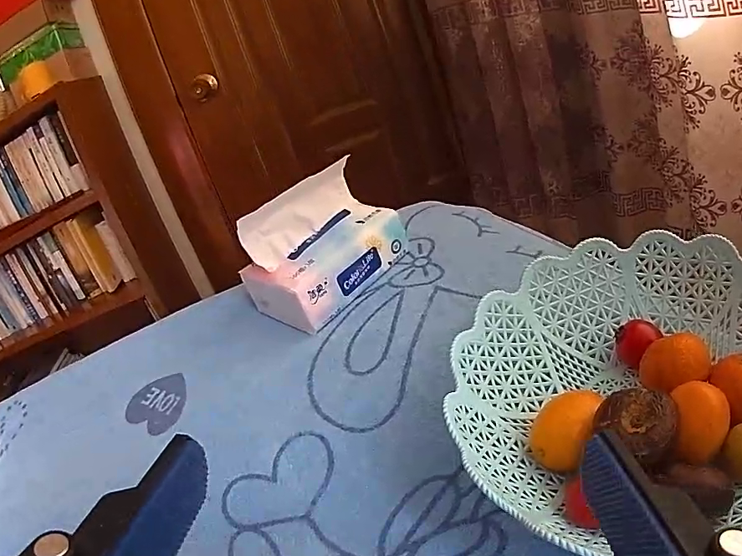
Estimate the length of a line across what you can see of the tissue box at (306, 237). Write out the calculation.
Physical span: about 10.6 cm
Edges: (273, 199), (356, 295)
Span in the image = sqrt((356 - 273)^2 + (295 - 199)^2) = 127 px
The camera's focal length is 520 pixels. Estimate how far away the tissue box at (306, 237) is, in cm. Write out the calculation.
Distance = focal length * physical span / span in the image = 520 * 10.6 / 127 = 43.4 cm
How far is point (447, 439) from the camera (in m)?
0.283
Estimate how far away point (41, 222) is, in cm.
103.3
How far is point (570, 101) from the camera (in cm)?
86.8
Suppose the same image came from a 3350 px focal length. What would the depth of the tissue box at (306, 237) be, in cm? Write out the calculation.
Distance = focal length * physical span / span in the image = 3350 * 10.6 / 127 = 279.6 cm
